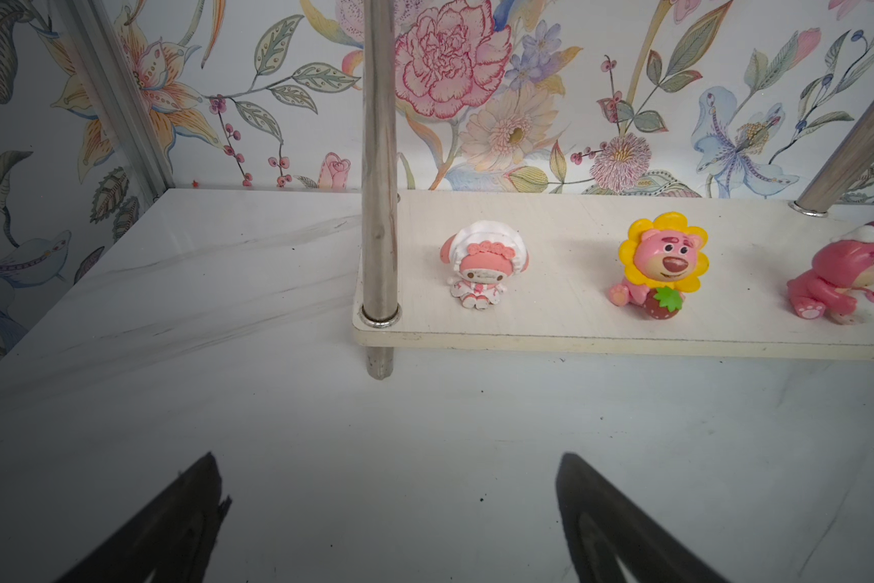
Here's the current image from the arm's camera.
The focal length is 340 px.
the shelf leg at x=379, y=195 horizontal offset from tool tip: left: 0.6 cm
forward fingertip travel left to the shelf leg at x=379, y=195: 12.2 cm
